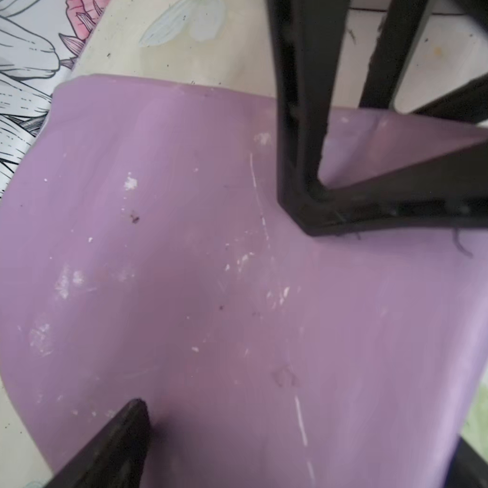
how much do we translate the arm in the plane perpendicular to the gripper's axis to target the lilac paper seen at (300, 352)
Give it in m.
Right by 0.006 m, up by 0.028 m
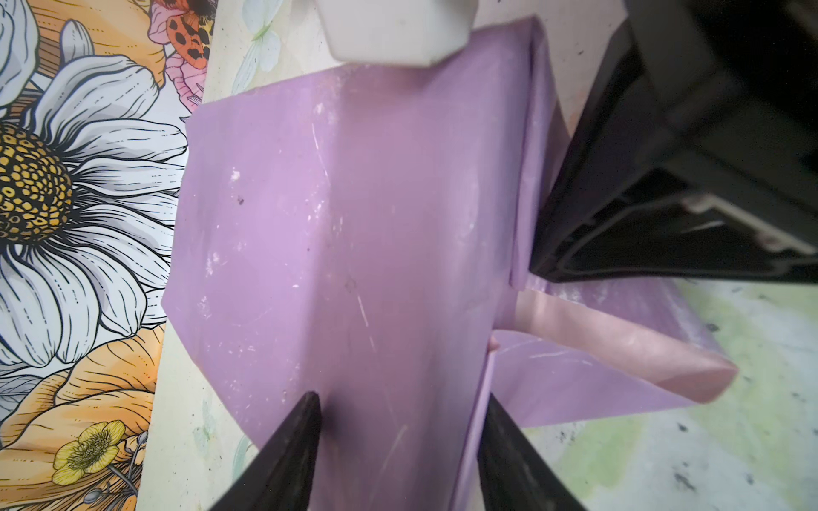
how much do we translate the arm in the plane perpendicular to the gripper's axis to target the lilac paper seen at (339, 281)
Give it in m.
Left by 0.019 m, up by 0.035 m
